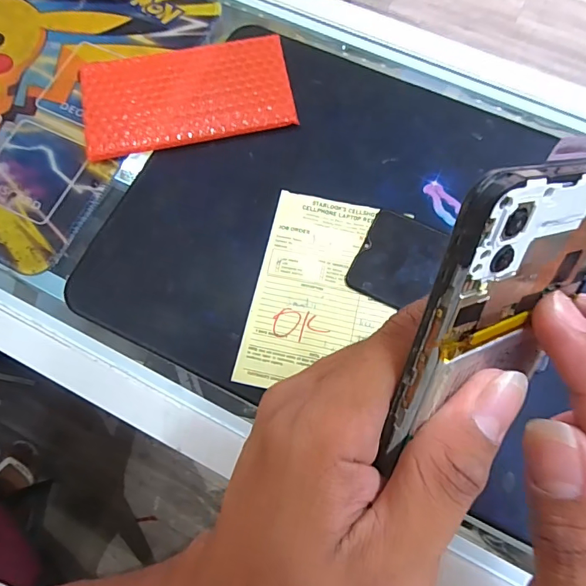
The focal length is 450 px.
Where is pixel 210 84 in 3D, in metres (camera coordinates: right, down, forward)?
(-0.069, -0.175, 0.382)

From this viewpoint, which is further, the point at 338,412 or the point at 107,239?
the point at 107,239

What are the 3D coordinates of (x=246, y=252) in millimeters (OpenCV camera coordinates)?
(-36, -31, 344)

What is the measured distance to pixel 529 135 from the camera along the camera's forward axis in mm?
364

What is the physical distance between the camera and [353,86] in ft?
1.28

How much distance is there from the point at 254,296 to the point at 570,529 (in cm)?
24.5

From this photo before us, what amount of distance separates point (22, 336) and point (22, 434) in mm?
1227

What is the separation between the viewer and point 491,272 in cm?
10.5

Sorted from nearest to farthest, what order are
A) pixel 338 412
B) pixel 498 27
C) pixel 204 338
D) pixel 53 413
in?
pixel 338 412
pixel 204 338
pixel 53 413
pixel 498 27

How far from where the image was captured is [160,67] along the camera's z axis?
1.278 feet

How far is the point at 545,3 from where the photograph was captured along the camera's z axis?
1.78 meters

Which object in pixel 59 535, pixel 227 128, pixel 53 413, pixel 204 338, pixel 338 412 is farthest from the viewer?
pixel 53 413

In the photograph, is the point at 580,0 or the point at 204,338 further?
the point at 580,0

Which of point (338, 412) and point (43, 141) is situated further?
point (43, 141)

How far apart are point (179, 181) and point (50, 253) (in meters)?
0.12

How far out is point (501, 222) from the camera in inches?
3.81

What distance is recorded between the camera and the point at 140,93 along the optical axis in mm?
380

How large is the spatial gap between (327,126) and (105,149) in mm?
182

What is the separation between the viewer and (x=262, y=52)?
15.30 inches

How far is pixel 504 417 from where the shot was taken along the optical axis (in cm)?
12.8

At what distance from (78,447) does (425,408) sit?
1.38 meters

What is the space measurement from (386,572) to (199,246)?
0.898ft

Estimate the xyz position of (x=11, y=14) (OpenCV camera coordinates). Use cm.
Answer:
(-26.2, -25.9, 42.6)
